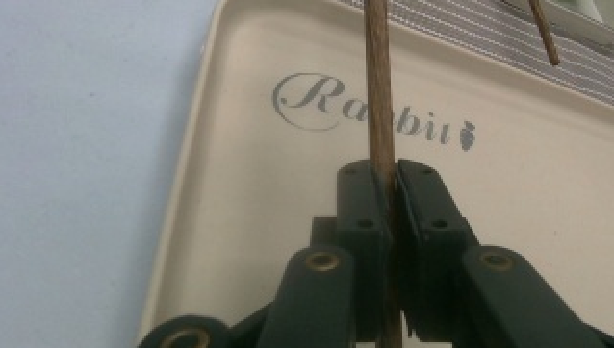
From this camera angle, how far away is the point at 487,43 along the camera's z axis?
0.830 feet

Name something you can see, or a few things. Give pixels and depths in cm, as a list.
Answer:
- brown chopstick (378, 54): 11.2 cm
- beige tray (561, 189): 20.5 cm

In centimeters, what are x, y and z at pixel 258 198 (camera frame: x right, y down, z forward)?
(-1.6, 0.8, 14.3)

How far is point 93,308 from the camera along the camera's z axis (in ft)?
0.38

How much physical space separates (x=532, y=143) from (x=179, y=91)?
0.18 metres

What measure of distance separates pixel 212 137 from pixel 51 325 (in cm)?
7.1

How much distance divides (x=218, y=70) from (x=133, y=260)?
0.248 feet

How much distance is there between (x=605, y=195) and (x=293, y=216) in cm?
18.6

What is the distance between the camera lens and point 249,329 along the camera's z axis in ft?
0.21

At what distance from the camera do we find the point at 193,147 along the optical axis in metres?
0.13

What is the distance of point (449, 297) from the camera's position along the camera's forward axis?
0.242ft

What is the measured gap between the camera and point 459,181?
18.1 cm

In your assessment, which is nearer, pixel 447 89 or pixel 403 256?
pixel 403 256

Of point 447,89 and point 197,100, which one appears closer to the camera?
point 197,100

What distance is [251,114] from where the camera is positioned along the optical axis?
15.8 cm

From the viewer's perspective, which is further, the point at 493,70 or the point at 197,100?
the point at 493,70

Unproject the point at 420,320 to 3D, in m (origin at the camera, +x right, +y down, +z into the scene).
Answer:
(0.021, 0.027, 0.075)

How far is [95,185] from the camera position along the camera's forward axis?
0.425ft
